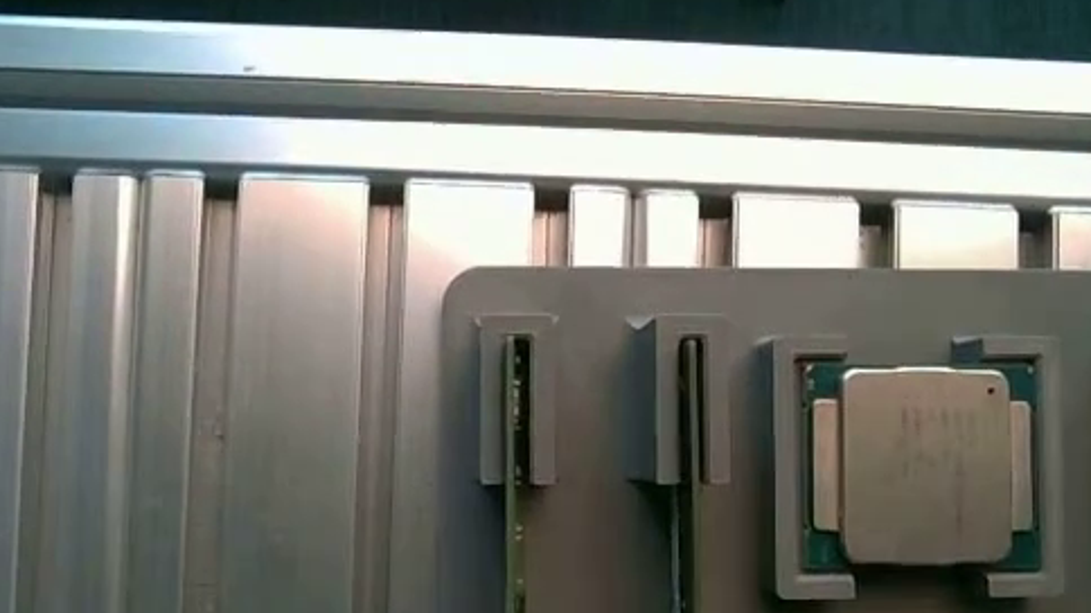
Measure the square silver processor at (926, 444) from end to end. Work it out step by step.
Actual span ≈ 4.3 cm
Edges: (926, 368), (926, 564)
Apparent span = 564 - 368 = 196 px
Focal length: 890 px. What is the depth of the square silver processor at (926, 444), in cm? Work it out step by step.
Depth = focal length · actual span / apparent span = 890 · 4.3 / 196 = 19.5 cm
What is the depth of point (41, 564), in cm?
20.9
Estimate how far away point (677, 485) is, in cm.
19.1
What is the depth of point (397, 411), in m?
0.211
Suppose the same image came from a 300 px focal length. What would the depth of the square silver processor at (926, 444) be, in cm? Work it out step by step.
Depth = focal length · actual span / apparent span = 300 · 4.3 / 196 = 6.6 cm
